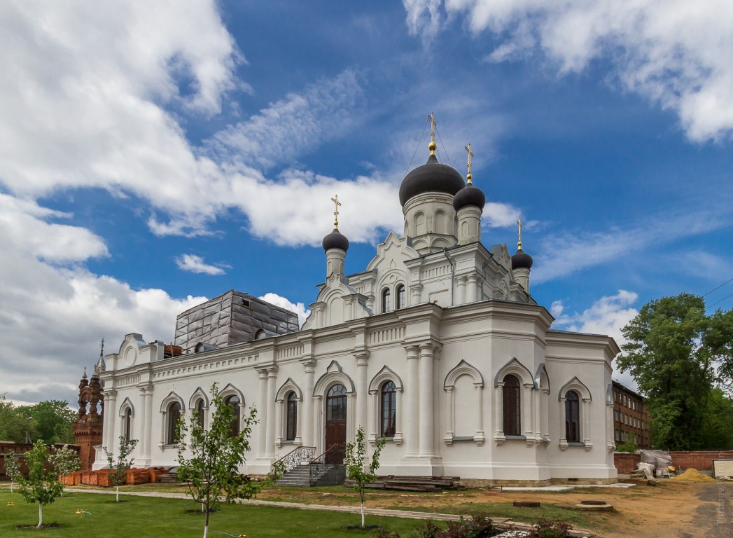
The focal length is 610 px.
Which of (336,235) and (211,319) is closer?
(336,235)

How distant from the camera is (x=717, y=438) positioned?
41.6 meters

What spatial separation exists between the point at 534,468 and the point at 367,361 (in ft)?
21.8

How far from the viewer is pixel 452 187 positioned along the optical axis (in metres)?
25.9

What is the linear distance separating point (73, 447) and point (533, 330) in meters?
27.7

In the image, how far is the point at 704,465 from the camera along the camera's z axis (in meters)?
31.5

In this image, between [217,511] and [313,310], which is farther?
[313,310]

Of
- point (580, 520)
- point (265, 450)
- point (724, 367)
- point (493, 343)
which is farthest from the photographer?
point (724, 367)

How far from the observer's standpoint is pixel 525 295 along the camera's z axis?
27906 millimetres

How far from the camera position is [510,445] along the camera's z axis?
1897 centimetres

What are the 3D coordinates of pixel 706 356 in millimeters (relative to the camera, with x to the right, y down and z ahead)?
(19064, 4933, 34344)

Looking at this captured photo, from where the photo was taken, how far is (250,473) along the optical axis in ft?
80.4

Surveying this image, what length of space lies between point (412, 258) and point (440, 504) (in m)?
10.9

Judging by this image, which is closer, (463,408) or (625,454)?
(463,408)

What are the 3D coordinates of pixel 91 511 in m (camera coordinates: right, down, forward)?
(-6.34, 5.57, 14.09)

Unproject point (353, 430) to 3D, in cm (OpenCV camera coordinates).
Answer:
(-45, 576, 2184)

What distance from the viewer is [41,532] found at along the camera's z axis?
10648mm

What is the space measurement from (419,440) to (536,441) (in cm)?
368

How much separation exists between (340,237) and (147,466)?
559 inches

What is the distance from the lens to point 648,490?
19.5 metres

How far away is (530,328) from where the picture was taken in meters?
19.9

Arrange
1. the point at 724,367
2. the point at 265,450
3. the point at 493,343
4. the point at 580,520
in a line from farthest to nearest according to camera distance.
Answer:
the point at 724,367 → the point at 265,450 → the point at 493,343 → the point at 580,520

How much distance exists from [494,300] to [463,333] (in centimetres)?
155
